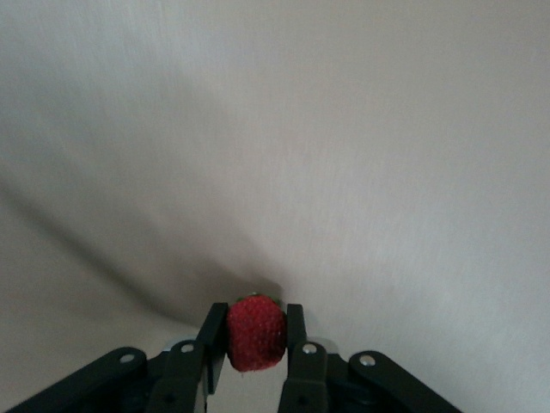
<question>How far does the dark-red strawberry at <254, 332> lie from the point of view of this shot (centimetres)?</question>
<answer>13.6 cm.</answer>
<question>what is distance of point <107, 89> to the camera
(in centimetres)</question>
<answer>14.4 cm.</answer>
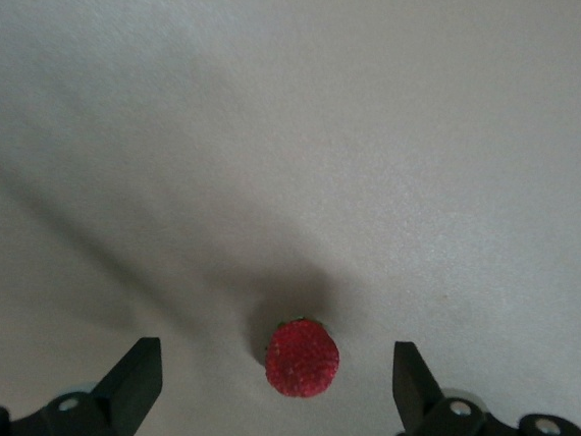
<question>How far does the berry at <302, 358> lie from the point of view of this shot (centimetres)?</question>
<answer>15.3 cm.</answer>
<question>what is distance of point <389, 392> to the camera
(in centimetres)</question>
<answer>18.4 cm.</answer>
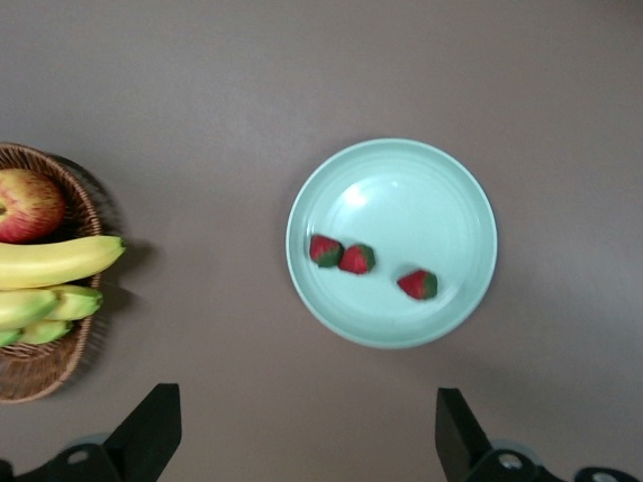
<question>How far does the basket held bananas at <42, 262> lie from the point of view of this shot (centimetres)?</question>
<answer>40.4 cm.</answer>
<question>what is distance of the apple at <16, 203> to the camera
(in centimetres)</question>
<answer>40.7 cm.</answer>
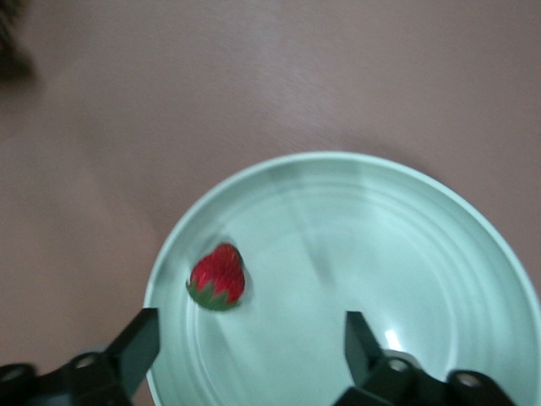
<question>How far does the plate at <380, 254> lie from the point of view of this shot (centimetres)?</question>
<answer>17.8 cm.</answer>
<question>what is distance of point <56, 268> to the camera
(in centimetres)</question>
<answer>22.0 cm.</answer>
